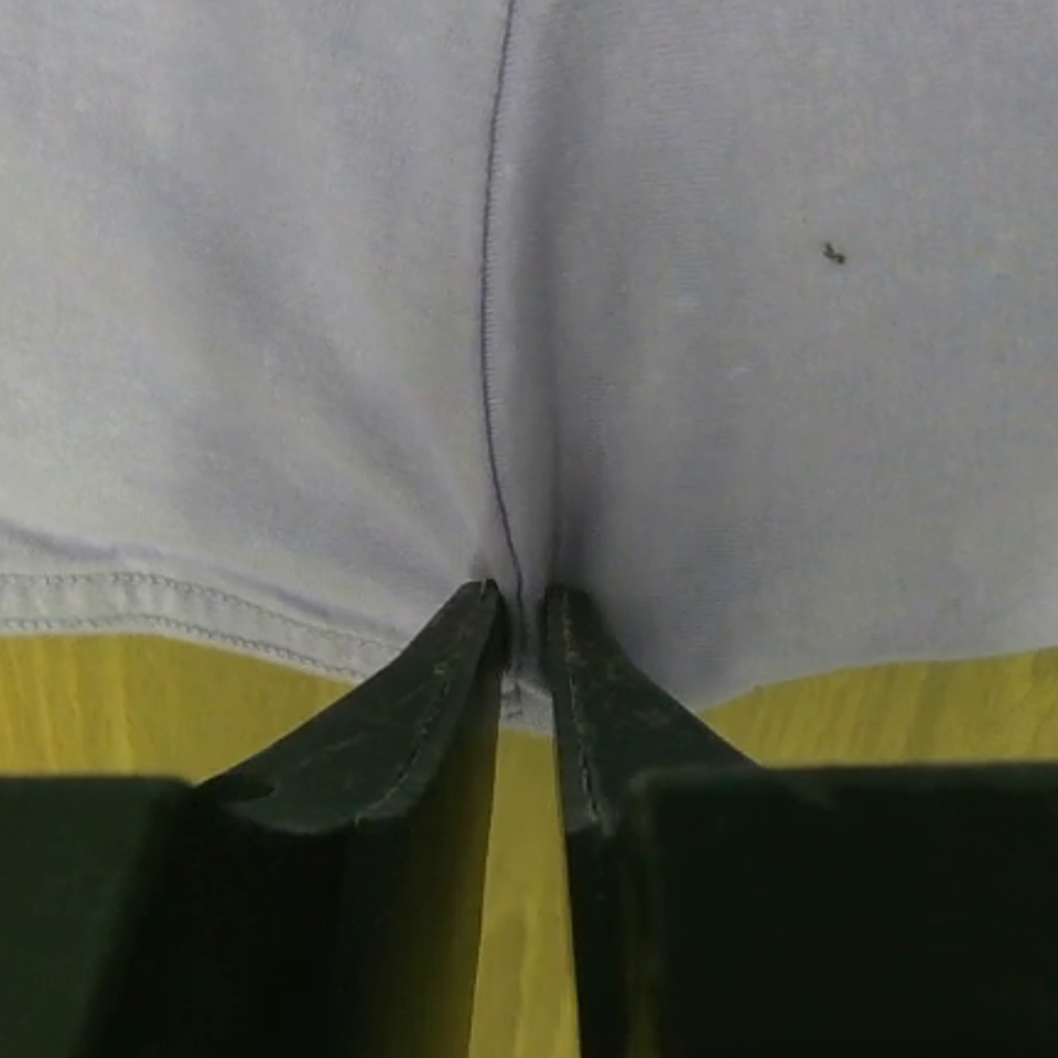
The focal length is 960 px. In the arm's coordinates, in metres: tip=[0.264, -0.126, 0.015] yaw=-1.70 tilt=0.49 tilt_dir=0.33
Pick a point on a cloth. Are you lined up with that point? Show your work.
Cloth: at (828, 281)
Spot straight below the gripper: (527, 600)
Offset right in the image ≈ 0.040 m
Offset up in the image ≈ 0.051 m
Image right, in the arm's axes = (cos(yaw), sin(yaw)) = (cos(-1.70), sin(-1.70)) = (-0.129, -0.992)
Image up, in the arm's axes = (-sin(yaw), cos(yaw)) = (0.992, -0.129)
Move = offset right × image right + offset up × image up = 0.040 × (-0.129, -0.992) + 0.051 × (0.992, -0.129) = (0.045, -0.046) m
New position = tip + move = (0.264, -0.126) + (0.045, -0.046) = (0.309, -0.172) m
Distance to move = √(0.045² + (-0.046)²) = 0.064 m
Lined up (within 0.02 m)? 0.064 ≥ 0.02, so no
